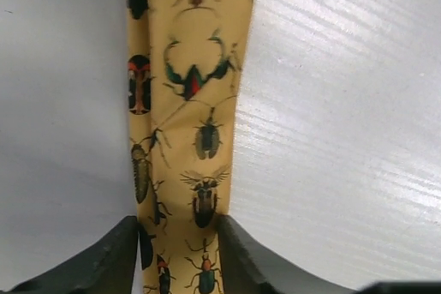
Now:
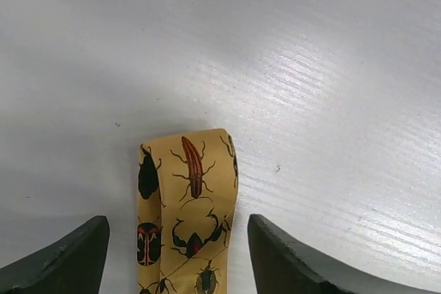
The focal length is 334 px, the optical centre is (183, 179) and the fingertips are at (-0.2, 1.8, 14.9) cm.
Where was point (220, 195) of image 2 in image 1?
[228, 10]
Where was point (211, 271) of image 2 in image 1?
[213, 126]
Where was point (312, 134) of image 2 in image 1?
out of view
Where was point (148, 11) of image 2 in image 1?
out of view
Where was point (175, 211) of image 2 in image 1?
[168, 23]
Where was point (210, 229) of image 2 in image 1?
[213, 60]
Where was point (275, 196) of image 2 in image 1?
[315, 34]
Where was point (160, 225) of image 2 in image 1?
[149, 46]
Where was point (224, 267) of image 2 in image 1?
[231, 124]
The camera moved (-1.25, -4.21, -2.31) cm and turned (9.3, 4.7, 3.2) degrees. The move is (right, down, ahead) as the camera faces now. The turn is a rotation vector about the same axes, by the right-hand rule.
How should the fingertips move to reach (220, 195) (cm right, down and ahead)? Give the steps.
Same point in image 1: (228, 10)
Lens distortion: small
With the camera's turn undone = (228, 10) rotated by (-9.3, -4.7, -3.2) degrees = (191, 73)
Parallax in y = 73 − 195 = -122 px
Pixels from centre = 73 − 179 = -106 px
Depth = (focal length × move down − pixels from centre × move ahead) ÷ parallax = (334 × (-4.21) − (-106) × (-2.31)) ÷ (-122) = (-1406.14 − 244.86) ÷ (-122) = -1651 ÷ (-122) = 13.5 cm
Right of the camera = (x − centre x) × depth ÷ focal length = (220 − 183) × 13.5 ÷ 334 = 1.5 cm
Down from the camera = (y − centre y) × depth ÷ focal length = (195 − 179) × 13.5 ÷ 334 = 0.6 cm
From the fingertips = (right, down, depth) − fingertips = (1.5, 0.6, 13.5) − (-0.2, 1.8, 14.9) = (1.7, -1.2, -1.4) cm
Would the fingertips close on that exact spot? maybe
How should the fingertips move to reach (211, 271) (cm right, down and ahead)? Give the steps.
Same point in image 1: (213, 126)
Lens distortion: small
With the camera's turn undone = (213, 126) rotated by (-9.3, -4.7, -3.2) degrees = (184, 180)
Parallax in y = 180 − 271 = -91 px
Pixels from centre = 180 − 179 = 1 px
Depth = (focal length × move down − pixels from centre × move ahead) ÷ parallax = (334 × (-4.21) − 1 × (-2.31)) ÷ (-91) = (-1406.14 − (-2.31)) ÷ (-91) = -1403.83 ÷ (-91) = 15.4 cm
Right of the camera = (x − centre x) × depth ÷ focal length = (211 − 183) × 15.4 ÷ 334 = 1.3 cm
Down from the camera = (y − centre y) × depth ÷ focal length = (271 − 179) × 15.4 ÷ 334 = 4.2 cm
From the fingertips = (right, down, depth) − fingertips = (1.3, 4.2, 15.4) − (-0.2, 1.8, 14.9) = (1.5, 2.4, 0.5) cm
Would the fingertips close on that exact spot? no
